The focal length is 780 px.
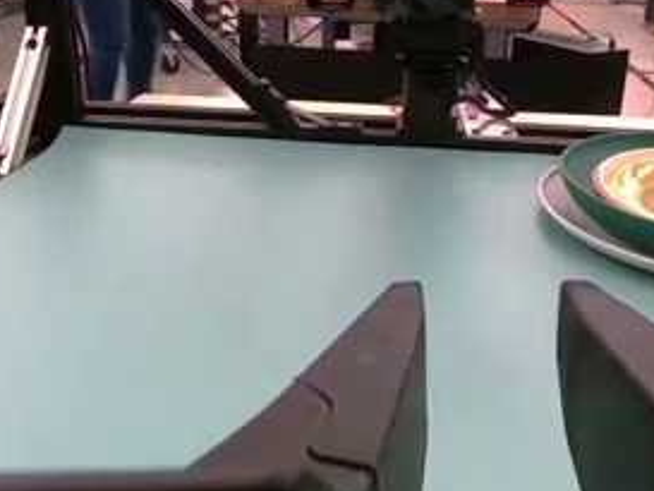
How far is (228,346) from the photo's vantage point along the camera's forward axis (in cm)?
43.4

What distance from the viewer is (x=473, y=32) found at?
0.707 metres

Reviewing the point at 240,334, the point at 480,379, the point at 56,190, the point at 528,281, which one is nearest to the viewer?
the point at 480,379

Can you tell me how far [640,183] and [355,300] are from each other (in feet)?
0.887

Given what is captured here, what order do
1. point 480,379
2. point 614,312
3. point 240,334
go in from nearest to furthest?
point 614,312, point 480,379, point 240,334

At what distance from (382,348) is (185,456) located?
28.6 centimetres

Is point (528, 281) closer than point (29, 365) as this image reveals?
No

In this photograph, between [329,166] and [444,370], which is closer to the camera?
[444,370]

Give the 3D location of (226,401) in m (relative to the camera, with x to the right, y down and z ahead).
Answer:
(-0.047, 0.074, 0.388)

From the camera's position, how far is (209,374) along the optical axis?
40.7 centimetres

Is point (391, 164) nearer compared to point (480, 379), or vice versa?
point (480, 379)

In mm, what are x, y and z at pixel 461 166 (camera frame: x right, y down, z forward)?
(125, -73, 712)

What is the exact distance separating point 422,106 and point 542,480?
480 millimetres

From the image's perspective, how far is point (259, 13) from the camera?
6.355 ft

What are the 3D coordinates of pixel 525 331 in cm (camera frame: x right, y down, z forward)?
(11.5, 5.0, 44.4)

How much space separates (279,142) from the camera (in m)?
0.774

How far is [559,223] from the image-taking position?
56.6cm

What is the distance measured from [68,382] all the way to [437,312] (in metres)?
0.204

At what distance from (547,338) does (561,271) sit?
0.091 m

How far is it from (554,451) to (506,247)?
224 millimetres

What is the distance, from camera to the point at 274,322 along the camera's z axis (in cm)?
45.5

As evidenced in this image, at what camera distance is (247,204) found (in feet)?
2.031

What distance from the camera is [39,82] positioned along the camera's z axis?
73.3 cm
